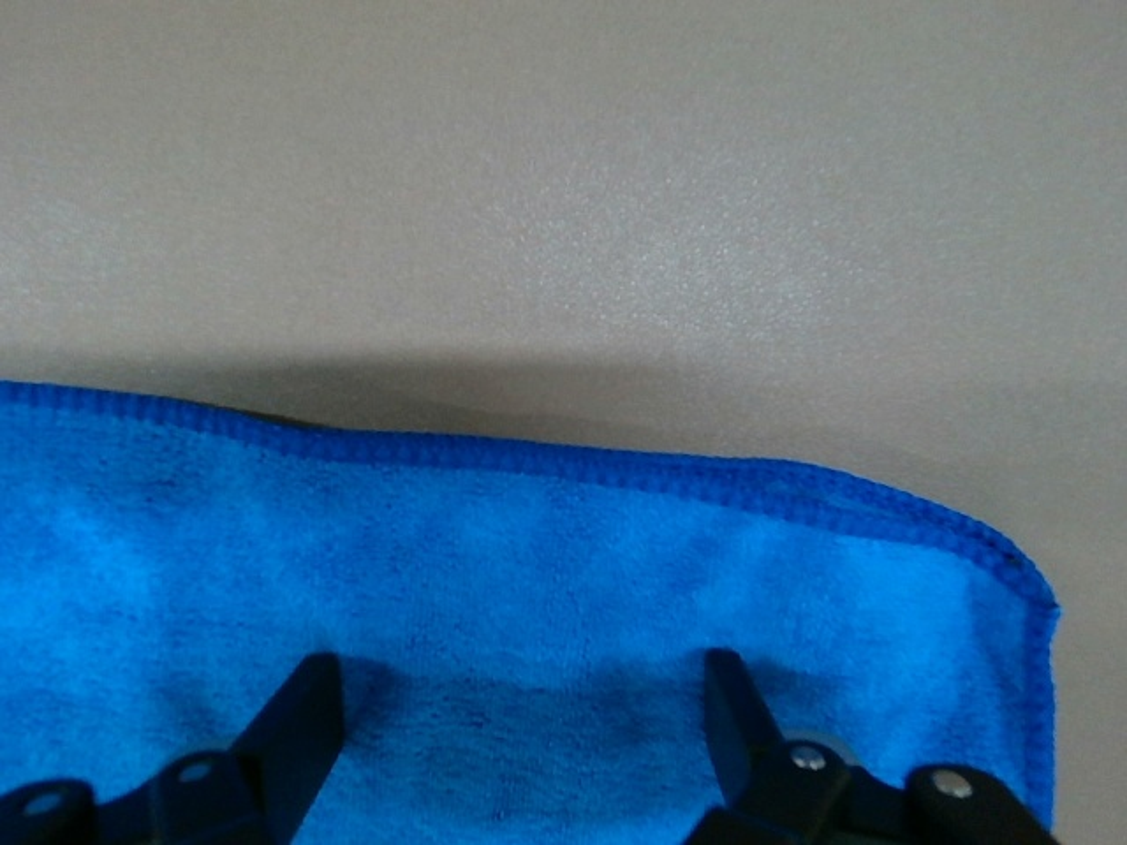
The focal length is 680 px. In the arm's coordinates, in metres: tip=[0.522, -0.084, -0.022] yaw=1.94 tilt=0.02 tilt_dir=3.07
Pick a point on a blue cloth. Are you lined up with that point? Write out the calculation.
Blue cloth: pixel (530, 597)
Going straight down, the gripper lands at: (522, 673)
Gap right in the image ≈ 0.003 m
Gap up in the image ≈ 0.028 m
Image right, in the arm's axes = (cos(yaw), sin(yaw)) = (cos(1.94), sin(1.94)) = (-0.361, 0.933)
Image up, in the arm's axes = (-sin(yaw), cos(yaw)) = (-0.933, -0.361)
Move = gap right × image right + gap up × image up = 0.003 × (-0.361, 0.933) + 0.028 × (-0.933, -0.361) = (-0.027, -0.007) m
Target = tip + move = (0.522, -0.084) + (-0.027, -0.007) = (0.495, -0.091) m
Distance to move = √((-0.027)² + (-0.007)²) = 0.028 m
Lined up (within 0.02 m)? 0.028 ≥ 0.02, so no
